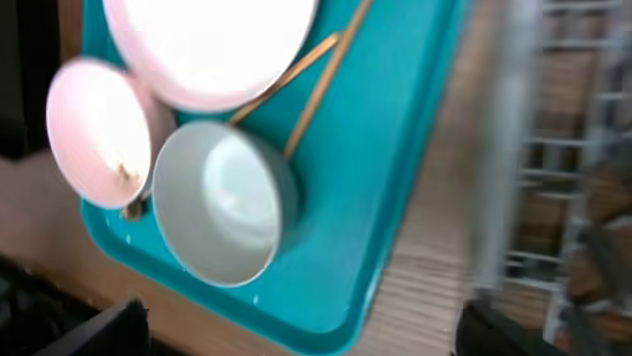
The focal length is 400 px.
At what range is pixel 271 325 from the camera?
352 millimetres

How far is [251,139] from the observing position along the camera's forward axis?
274mm

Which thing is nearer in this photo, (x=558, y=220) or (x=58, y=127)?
(x=558, y=220)

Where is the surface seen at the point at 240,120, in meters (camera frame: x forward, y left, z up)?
(0.316, 0.060, 0.045)

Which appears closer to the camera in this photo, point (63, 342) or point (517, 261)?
point (63, 342)

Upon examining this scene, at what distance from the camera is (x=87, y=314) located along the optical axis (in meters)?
0.457

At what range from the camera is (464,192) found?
26.9 centimetres

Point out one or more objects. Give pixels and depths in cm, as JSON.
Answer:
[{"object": "teal tray", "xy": [401, 197], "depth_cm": 27.3}, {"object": "rack", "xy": [615, 175], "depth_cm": 23.5}]

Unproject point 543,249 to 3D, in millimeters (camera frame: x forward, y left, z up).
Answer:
(253, -140, -44)

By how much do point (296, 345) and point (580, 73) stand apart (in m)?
0.281

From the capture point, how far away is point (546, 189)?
0.245 meters

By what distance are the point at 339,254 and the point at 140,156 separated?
0.192 metres

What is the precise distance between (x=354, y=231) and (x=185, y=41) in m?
0.200

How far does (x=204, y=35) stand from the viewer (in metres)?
0.309

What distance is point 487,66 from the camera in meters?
0.244

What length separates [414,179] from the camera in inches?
10.99

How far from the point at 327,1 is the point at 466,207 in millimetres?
167

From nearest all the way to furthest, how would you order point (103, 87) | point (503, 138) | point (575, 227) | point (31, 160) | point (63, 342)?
point (63, 342) < point (503, 138) < point (575, 227) < point (103, 87) < point (31, 160)
